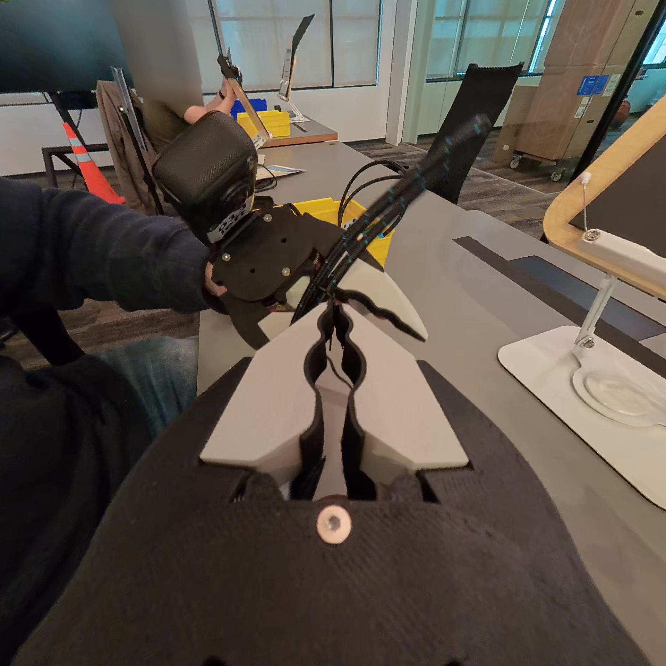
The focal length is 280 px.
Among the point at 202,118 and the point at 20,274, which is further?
the point at 20,274

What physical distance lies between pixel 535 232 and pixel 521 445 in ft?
8.242

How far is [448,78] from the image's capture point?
4.407 meters

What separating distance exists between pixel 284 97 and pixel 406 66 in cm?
342.8

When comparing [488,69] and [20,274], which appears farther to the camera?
[488,69]

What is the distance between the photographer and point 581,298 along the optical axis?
1.610 feet

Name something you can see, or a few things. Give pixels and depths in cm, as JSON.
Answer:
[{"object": "grey counter", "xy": [468, 295], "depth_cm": 50.7}]

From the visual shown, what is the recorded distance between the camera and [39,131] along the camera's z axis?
3482 millimetres

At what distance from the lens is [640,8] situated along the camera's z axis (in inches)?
88.92

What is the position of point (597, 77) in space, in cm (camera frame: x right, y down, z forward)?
(234.5, -226.5, 247.7)

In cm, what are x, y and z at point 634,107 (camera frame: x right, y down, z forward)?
(422.1, -315.8, 391.1)

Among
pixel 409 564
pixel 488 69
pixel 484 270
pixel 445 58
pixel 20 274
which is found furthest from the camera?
pixel 445 58

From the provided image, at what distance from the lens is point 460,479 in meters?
0.061

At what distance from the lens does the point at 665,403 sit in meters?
0.327

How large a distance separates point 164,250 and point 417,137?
5950 millimetres

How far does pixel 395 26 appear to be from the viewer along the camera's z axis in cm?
397.6

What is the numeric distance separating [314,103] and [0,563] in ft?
17.981

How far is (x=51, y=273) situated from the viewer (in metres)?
0.288
